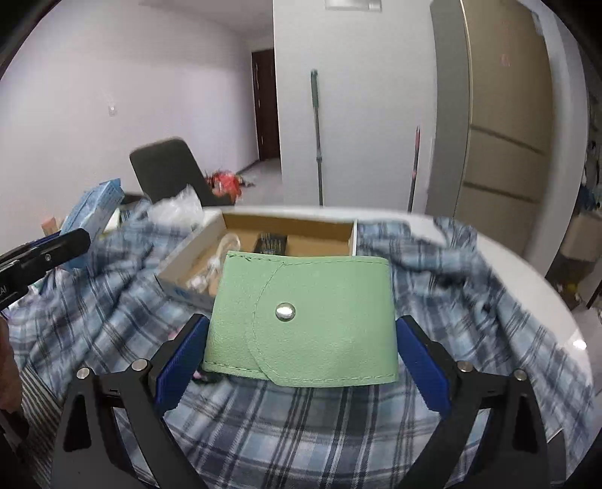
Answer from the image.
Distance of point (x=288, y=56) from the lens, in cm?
98.4cm
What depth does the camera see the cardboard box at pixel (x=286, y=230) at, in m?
0.381m
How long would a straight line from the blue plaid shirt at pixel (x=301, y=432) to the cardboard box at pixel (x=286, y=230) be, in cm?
29.8cm
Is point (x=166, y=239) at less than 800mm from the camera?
yes
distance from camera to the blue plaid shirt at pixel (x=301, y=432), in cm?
14.7cm
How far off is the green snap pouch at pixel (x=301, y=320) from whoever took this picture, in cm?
10.6cm
